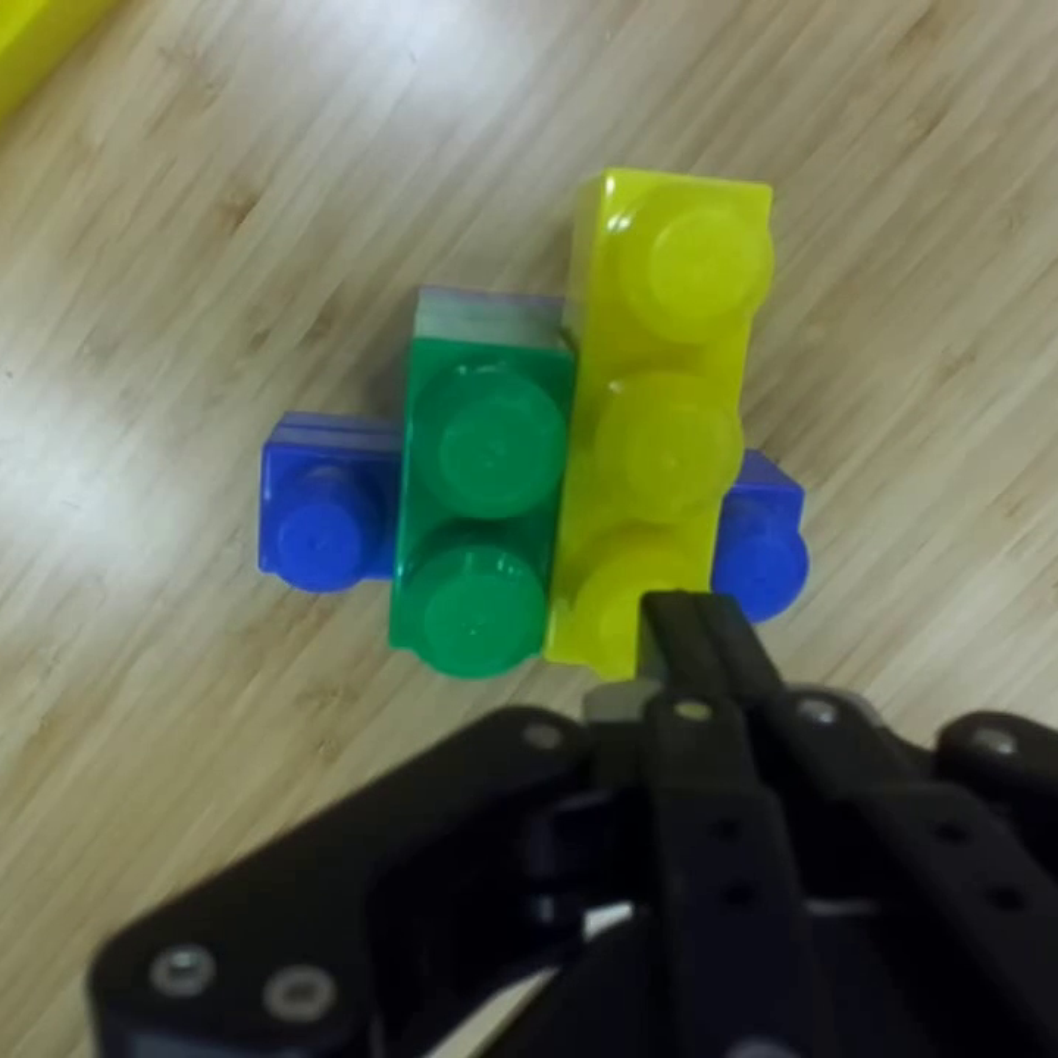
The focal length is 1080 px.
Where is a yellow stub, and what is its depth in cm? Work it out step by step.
Position in the image: (673, 247)
Opposite edges: (573, 419), (741, 437)
Apparent size = √((741 − 573)² + (437 − 419)²) = 169 px
Real size ≈ 3.0 cm
Depth = focal length × real size ÷ apparent size = 1080 × 3.0 ÷ 169 = 19.2 cm
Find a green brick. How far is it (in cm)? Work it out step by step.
Position in the image: (490, 357)
Opposite edges: (403, 478), (558, 494)
Apparent size = √((558 − 403)² + (494 − 478)²) = 156 px
Real size ≈ 2.9 cm
Depth = focal length × real size ÷ apparent size = 1080 × 2.9 ÷ 156 = 20.1 cm
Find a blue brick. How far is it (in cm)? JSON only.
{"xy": [334, 453], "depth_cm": 23.0}
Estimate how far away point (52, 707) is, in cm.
33.9
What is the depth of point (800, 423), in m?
0.325
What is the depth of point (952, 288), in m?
0.315
